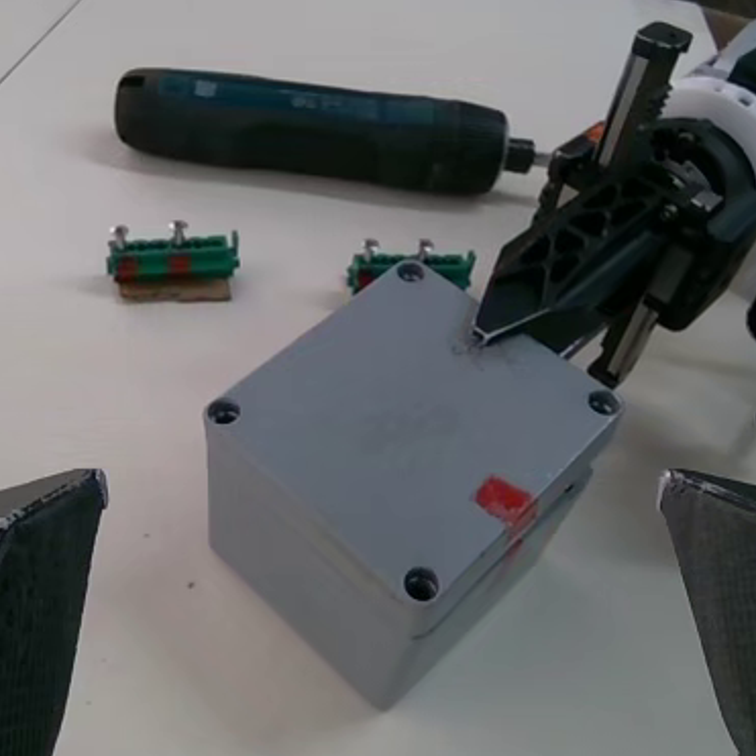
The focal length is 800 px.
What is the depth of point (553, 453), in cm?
18.4
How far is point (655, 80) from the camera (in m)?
0.209
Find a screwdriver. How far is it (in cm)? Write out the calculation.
Pixel: (186, 115)
Opposite edges: (325, 177), (336, 88)
Apparent span = sqrt((336 - 325)**2 + (177 - 88)**2) = 90 px
Actual span ~ 3.7 cm
Depth = focal length * actual span / apparent span = 800 * 3.7 / 90 = 32.9 cm
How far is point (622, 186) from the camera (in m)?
0.222
